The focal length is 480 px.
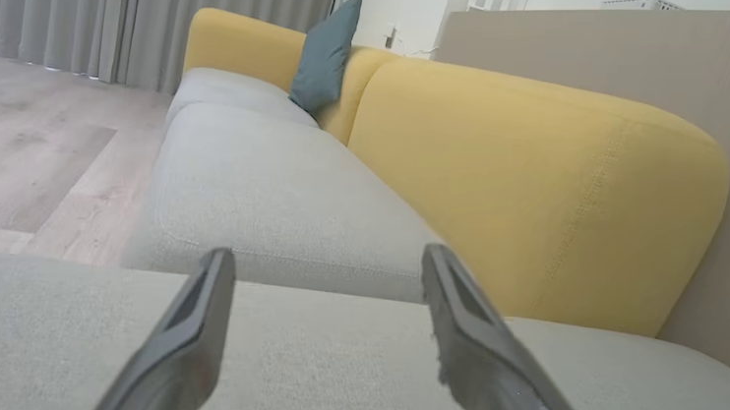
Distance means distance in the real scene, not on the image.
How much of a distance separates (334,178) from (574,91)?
1.606ft

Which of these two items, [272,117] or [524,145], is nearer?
[524,145]

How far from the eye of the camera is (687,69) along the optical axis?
98.6cm

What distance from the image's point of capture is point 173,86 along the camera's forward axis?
355.8 centimetres

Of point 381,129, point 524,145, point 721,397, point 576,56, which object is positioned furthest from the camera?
point 381,129

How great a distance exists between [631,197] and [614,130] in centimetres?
10.4

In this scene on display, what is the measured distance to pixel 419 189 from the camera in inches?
46.90

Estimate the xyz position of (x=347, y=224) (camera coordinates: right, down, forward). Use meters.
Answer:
(-0.029, 0.033, 0.800)

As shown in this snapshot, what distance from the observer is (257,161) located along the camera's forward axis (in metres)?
0.98

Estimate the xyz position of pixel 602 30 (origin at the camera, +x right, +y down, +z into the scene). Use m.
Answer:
(0.571, -0.420, 1.207)

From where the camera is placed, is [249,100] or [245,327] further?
[249,100]

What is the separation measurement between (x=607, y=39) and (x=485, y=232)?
2.071 feet

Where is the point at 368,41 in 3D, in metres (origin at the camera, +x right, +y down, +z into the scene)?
(0.017, -0.938, 2.798)

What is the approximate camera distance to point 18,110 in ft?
6.83

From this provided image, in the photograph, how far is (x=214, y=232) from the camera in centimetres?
66.3

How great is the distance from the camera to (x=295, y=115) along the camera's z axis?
1.88m

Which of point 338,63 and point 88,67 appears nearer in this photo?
point 338,63

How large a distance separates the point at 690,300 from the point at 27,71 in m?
3.54

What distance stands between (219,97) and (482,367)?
176.7 centimetres

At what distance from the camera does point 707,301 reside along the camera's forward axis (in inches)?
33.54

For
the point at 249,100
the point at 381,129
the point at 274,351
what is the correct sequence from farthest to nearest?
the point at 249,100, the point at 381,129, the point at 274,351

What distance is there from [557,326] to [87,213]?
50.08 inches

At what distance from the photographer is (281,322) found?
43.9 cm
